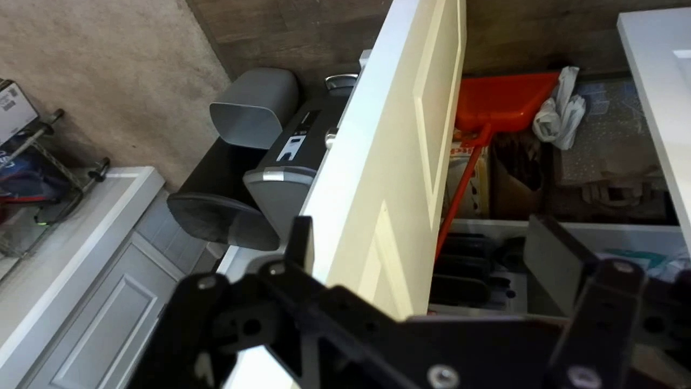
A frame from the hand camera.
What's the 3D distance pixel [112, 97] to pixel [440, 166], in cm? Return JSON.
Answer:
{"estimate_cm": 179.2}
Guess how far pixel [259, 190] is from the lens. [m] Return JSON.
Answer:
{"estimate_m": 1.150}
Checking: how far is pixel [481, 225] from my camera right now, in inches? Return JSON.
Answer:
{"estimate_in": 48.0}
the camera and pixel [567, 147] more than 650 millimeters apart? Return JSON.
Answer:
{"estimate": true}
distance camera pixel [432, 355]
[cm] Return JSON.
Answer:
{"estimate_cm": 7.5}
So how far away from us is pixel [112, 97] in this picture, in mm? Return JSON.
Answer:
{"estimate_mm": 1912}
